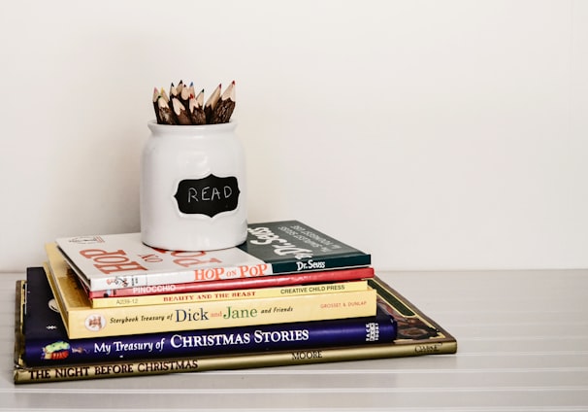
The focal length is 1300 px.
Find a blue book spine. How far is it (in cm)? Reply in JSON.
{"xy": [183, 343], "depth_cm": 103.5}
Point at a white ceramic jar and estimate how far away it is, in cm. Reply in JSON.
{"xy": [193, 188], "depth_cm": 113.4}
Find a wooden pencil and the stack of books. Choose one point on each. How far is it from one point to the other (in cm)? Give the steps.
Wooden pencil: pixel (224, 106), depth: about 114.7 cm
Stack of books: pixel (212, 306), depth: about 104.3 cm
Gap in the image plane: about 16.9 cm
Depth gap = 114.7 - 104.3 = 10.4 cm
Straight-line distance = sqrt(gap in the image plane^2 + depth gap^2) = sqrt(16.9^2 + 10.4^2) = 19.8 cm
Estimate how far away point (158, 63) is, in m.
1.30
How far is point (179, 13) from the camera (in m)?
1.30
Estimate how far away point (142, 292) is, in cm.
103.6
